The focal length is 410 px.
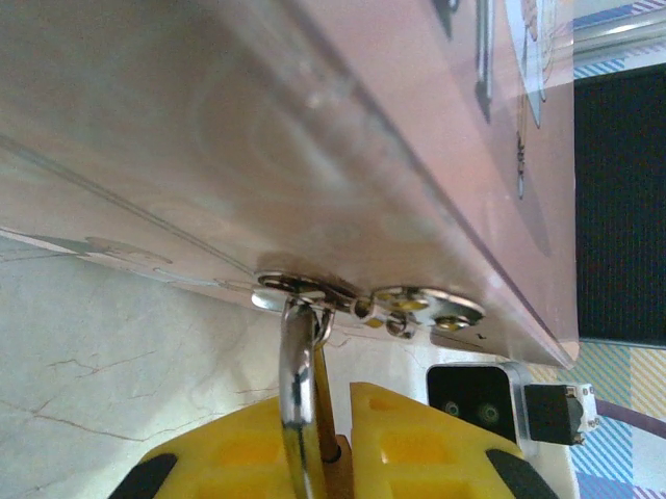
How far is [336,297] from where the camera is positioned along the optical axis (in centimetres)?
7.4

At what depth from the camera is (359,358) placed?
0.717 ft

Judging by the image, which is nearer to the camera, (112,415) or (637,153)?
(112,415)

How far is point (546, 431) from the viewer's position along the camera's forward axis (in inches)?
6.59

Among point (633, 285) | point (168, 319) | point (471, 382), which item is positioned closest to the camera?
point (168, 319)

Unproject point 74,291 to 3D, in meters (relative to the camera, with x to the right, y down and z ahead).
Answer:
(-0.059, 0.010, 0.095)

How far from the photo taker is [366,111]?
0.035 meters

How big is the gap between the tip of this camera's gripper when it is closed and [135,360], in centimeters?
5.4

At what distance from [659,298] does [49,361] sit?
503 mm

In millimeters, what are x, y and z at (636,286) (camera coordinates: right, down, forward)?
(317, 37, 414)

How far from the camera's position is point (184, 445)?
0.064 metres

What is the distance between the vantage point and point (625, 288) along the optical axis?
418mm

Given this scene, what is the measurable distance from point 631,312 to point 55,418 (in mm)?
494

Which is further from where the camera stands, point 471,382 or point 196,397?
point 471,382

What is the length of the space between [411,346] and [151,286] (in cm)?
21.3

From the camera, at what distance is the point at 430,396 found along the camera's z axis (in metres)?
0.198

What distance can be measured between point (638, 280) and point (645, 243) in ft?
0.124

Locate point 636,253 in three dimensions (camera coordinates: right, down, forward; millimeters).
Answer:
(319, 2, 417)

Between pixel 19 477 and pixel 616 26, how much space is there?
2.718 feet

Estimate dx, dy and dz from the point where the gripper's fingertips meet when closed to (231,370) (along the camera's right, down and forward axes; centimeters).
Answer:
(-3.3, 0.5, 4.5)

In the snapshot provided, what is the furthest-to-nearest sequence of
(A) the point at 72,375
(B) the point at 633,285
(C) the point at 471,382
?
(B) the point at 633,285 → (C) the point at 471,382 → (A) the point at 72,375

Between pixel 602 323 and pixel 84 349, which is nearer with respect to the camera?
pixel 84 349

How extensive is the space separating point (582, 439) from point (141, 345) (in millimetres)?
169

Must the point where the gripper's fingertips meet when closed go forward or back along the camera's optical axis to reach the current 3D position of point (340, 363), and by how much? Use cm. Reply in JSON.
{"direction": "forward", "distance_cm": 10.9}

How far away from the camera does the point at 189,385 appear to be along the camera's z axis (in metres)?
0.124

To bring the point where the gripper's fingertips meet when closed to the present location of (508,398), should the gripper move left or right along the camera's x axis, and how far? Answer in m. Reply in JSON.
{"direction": "right", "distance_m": 0.077}

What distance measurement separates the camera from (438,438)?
67 mm
